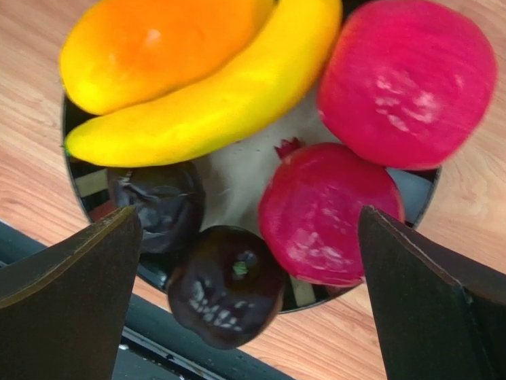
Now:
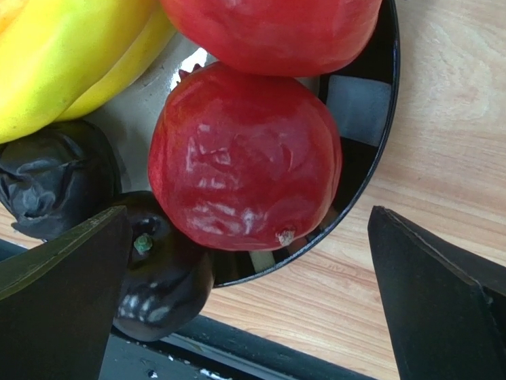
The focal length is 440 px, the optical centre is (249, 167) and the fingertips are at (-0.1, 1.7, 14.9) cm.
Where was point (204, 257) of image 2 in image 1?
[281, 287]
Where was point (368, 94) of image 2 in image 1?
[414, 185]
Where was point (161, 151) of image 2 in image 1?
[284, 200]
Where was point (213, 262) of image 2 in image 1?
[284, 293]
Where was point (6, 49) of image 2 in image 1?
[192, 102]
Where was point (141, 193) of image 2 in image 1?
[232, 227]
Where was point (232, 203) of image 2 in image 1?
[335, 247]
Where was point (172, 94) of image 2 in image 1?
[293, 159]
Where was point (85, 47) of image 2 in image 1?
[261, 114]
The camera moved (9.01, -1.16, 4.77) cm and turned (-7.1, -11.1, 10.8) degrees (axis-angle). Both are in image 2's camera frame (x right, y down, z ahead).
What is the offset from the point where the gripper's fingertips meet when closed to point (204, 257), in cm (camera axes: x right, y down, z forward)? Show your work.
Match in image 1: (281, 287)
Lens distortion: small
Corrected for the turn = (281, 287) rotated by (7.1, 11.1, -10.8) degrees = (384, 217)
Shift in x = 384 - 204 = 180 px
Pixels from centre = 384 - 249 = 135 px
Depth = (focal length × move right - pixels from centre × move ahead) / shift = (440 × 9.01 - 135 × 4.77) / 180 = (3964.4 - 643.95) / 180 = 3320.45 / 180 = 18.4 cm
Right of the camera = (x - centre x) × depth / focal length = (204 - 249) × 18.4 / 440 = -1.9 cm
Down from the camera = (y - centre y) × depth / focal length = (257 - 167) × 18.4 / 440 = 3.8 cm
From the fingertips = (right, down, depth) - fingertips = (-1.9, 3.8, 18.4) - (-0.1, 1.7, 14.9) = (-1.8, 2.1, 3.5) cm
Between the fingers? no
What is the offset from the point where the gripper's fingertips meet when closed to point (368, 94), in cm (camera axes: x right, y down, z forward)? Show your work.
Match in image 1: (414, 185)
Lens distortion: small
Corrected for the turn = (414, 185) rotated by (7.1, 11.1, -10.8) degrees = (517, 86)
Shift in x = 517 - 368 = 149 px
Pixels from centre = 517 - 249 = 268 px
Depth = (focal length × move right - pixels from centre × move ahead) / shift = (440 × 9.01 - 268 × 4.77) / 149 = (3964.4 - 1278.36) / 149 = 2686.04 / 149 = 18.0 cm
Right of the camera = (x - centre x) × depth / focal length = (368 - 249) × 18.0 / 440 = 4.9 cm
Down from the camera = (y - centre y) × depth / focal length = (94 - 167) × 18.0 / 440 = -3.0 cm
From the fingertips = (right, down, depth) - fingertips = (4.9, -3.0, 18.0) - (-0.1, 1.7, 14.9) = (5.0, -4.7, 3.1) cm
Between the fingers? no
